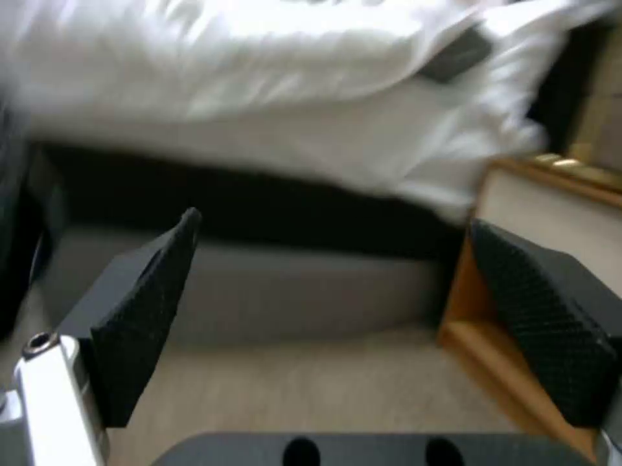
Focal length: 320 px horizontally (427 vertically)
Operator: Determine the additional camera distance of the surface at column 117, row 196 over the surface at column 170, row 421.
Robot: 7.7 centimetres.
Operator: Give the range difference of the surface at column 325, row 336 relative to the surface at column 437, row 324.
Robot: -18.1 centimetres.
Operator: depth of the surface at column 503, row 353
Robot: 79.2 centimetres.
